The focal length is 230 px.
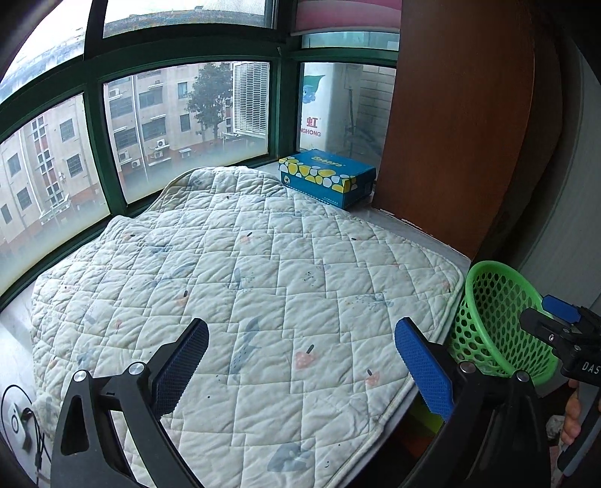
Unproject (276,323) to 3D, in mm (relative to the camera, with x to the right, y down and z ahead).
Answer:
(-33, 95, 314)

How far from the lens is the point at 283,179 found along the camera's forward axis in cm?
64.2

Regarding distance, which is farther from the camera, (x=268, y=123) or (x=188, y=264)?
(x=268, y=123)

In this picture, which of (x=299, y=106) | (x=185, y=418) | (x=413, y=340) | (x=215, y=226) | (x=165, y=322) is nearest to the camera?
(x=413, y=340)

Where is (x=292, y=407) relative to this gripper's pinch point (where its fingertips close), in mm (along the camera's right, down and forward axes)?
(-8, 140, 93)

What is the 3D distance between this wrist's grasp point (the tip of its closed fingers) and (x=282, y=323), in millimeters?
195

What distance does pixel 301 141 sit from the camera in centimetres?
105.3

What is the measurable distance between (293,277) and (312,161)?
36.7cm

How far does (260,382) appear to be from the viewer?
0.247 m

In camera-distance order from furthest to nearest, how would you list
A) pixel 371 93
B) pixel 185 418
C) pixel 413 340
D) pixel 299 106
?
pixel 371 93, pixel 299 106, pixel 185 418, pixel 413 340

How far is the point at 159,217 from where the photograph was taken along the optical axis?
51.1 centimetres

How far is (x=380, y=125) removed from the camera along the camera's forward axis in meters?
1.049

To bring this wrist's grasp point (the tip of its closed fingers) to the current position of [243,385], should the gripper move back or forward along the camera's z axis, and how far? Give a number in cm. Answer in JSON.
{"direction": "forward", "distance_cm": 11.2}

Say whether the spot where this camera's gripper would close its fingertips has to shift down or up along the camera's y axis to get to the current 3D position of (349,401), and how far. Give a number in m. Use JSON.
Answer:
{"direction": "down", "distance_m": 0.137}

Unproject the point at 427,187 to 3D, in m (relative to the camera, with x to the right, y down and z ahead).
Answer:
(0.284, -0.152, 0.445)

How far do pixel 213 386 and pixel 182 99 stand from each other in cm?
70.7

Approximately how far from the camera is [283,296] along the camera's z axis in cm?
35.1

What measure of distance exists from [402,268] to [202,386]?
1.255ft

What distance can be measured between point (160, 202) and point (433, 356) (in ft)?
2.196

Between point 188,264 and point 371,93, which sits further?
point 371,93

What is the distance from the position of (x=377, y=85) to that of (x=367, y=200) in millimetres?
836

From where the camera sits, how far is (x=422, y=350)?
0.264 ft

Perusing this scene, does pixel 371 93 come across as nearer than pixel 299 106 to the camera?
No

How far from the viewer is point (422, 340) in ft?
0.279

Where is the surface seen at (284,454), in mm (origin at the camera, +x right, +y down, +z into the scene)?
(-17, 213, 179)

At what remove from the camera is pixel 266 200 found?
572 millimetres

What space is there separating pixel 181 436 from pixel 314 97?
1.184 meters
